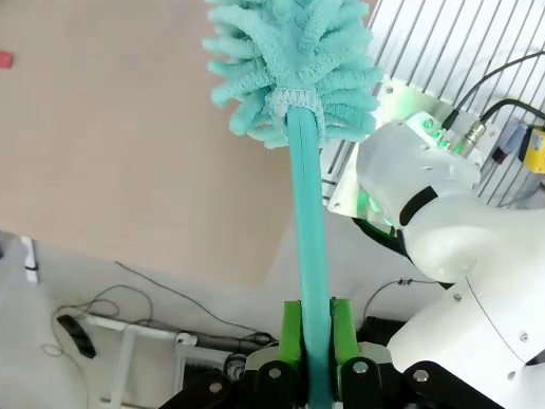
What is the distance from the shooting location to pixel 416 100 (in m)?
0.543

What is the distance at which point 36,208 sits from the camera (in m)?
0.458

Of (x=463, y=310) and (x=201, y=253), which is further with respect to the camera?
(x=201, y=253)

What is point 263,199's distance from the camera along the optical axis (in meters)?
0.473

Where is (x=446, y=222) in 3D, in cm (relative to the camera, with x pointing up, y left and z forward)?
(-1.9, -18.5, 38.0)

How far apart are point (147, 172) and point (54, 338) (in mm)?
2035

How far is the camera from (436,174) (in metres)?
0.454

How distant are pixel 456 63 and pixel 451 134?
0.115 m

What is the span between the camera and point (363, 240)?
1.636 metres

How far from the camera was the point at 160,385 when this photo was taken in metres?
2.103

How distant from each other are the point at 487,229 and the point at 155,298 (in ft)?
5.436

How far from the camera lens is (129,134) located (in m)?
0.415

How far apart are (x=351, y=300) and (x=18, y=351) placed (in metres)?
2.135

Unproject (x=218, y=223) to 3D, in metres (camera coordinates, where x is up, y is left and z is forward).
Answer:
(-0.024, 0.070, 0.489)

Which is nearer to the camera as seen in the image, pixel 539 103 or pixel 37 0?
pixel 37 0

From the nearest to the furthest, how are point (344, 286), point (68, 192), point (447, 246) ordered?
1. point (447, 246)
2. point (68, 192)
3. point (344, 286)

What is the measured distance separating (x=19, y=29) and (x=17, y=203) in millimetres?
238

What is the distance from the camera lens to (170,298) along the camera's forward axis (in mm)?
1736

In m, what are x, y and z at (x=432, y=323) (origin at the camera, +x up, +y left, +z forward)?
(-0.112, -0.149, 0.326)

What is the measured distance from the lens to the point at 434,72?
526mm

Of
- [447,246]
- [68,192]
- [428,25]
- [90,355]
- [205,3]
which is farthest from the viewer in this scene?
[90,355]

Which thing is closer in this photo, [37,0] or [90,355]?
[37,0]

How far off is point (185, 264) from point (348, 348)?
0.443 meters
